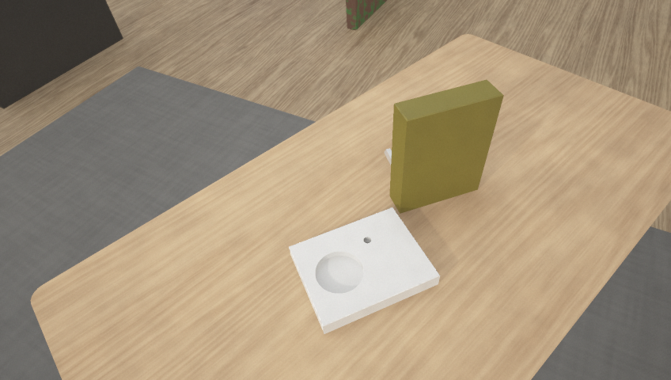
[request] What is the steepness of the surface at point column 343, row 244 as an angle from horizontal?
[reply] Approximately 0 deg
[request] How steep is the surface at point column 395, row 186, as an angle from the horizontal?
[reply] Approximately 90 deg
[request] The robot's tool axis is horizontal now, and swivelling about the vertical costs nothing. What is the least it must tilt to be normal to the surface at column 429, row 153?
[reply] Approximately 0 deg
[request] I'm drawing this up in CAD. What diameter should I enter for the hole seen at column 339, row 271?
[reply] Approximately 3.8cm
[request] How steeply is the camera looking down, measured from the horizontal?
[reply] Approximately 47 deg
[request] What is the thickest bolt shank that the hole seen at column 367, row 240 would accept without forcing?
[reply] Approximately 0.6cm
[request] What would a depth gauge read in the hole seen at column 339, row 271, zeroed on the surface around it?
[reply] Approximately 0.6cm
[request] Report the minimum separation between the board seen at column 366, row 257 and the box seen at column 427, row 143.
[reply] Approximately 0.7cm
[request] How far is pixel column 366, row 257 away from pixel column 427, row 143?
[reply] Approximately 10.1cm
